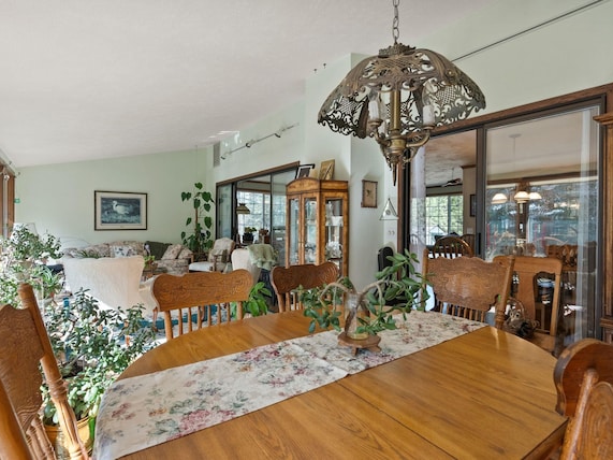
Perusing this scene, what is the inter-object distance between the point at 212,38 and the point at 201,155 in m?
5.74

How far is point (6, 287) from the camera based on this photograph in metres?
1.89

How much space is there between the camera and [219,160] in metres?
7.57

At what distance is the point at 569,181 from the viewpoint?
2.66 metres

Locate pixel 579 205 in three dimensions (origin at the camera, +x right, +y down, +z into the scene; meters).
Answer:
(2.02, -0.18, 2.59)

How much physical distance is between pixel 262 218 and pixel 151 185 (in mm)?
3280

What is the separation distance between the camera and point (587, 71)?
8.01ft

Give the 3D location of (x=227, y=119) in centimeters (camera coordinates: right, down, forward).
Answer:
(-136, -188, 569)

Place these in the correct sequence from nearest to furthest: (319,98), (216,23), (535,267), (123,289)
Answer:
(535,267)
(216,23)
(123,289)
(319,98)

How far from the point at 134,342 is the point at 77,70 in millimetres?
2653

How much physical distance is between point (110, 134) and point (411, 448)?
6.05 meters

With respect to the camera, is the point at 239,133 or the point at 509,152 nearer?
the point at 509,152

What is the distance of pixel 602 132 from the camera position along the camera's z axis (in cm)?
240

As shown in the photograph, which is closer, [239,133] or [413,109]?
[413,109]

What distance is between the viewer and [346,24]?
3.01 meters

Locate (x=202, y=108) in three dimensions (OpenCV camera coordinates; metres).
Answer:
(-1.51, -1.76, 4.79)

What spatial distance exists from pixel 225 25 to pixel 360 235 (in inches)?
97.5

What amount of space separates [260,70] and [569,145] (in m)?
3.01

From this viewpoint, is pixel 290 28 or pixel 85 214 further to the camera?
pixel 85 214

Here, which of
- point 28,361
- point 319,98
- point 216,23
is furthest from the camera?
point 319,98

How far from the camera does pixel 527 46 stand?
9.01ft

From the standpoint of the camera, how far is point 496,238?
3096 millimetres

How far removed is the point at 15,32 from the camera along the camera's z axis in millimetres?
2250
